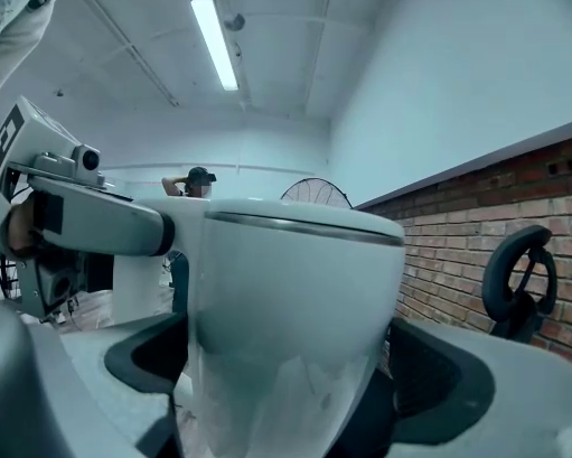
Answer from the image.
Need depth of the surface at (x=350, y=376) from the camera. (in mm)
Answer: 61 mm
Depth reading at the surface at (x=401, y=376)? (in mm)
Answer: 55 mm
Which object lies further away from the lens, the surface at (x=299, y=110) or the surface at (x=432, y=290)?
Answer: The surface at (x=299, y=110)
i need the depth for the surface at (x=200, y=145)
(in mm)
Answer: 2544 mm
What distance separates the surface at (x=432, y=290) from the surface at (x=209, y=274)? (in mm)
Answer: 998 mm
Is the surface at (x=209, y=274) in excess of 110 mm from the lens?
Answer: No
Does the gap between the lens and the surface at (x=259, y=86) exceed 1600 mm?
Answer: Yes
